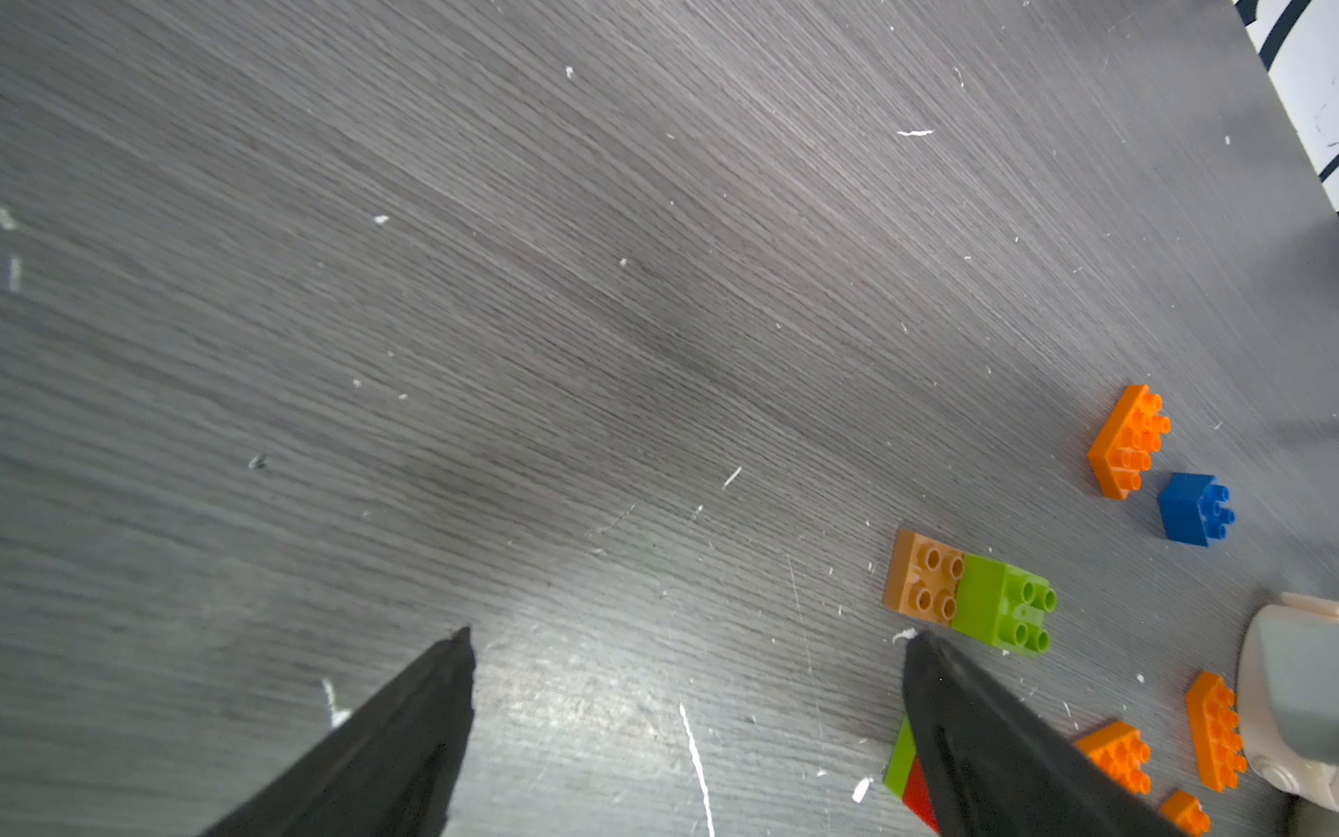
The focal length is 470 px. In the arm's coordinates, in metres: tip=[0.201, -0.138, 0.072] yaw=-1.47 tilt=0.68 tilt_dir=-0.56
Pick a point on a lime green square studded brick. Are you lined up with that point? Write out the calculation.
Lime green square studded brick: at (1006, 600)
Where the gripper would land if lowered straight down: (594, 581)
Gap right in the image: about 0.166 m
Gap up in the image: about -0.022 m
Image right, in the arm's axes = (cos(yaw), sin(yaw)) = (cos(-1.47), sin(-1.47)) = (0.101, -0.995)
Image up, in the arm's axes = (-sin(yaw), cos(yaw)) = (0.995, 0.101)
Move = gap right * image right + gap up * image up = 0.166 * (0.101, -0.995) + (-0.022) * (0.995, 0.101) = (-0.005, -0.167) m
Target = tip + move = (0.201, -0.138) + (-0.005, -0.167) = (0.196, -0.305) m
Length of the move = sqrt((-0.005)^2 + (-0.167)^2) = 0.167 m
Lined up (within 0.02 m)? 0.167 >= 0.02, so no
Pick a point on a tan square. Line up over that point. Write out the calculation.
Tan square: at (918, 594)
Where the gripper would land if lowered straight down: (594, 581)
Gap right in the image: about 0.133 m
Gap up in the image: about -0.019 m
Image right, in the arm's axes = (cos(yaw), sin(yaw)) = (cos(-1.47), sin(-1.47)) = (0.101, -0.995)
Image up, in the arm's axes = (-sin(yaw), cos(yaw)) = (0.995, 0.101)
Move = gap right * image right + gap up * image up = 0.133 * (0.101, -0.995) + (-0.019) * (0.995, 0.101) = (-0.005, -0.134) m
Target = tip + move = (0.201, -0.138) + (-0.005, -0.134) = (0.196, -0.272) m
Length of the move = sqrt((-0.005)^2 + (-0.134)^2) = 0.134 m
Lined up before moving (within 0.02 m)? 0.134 >= 0.02, so no
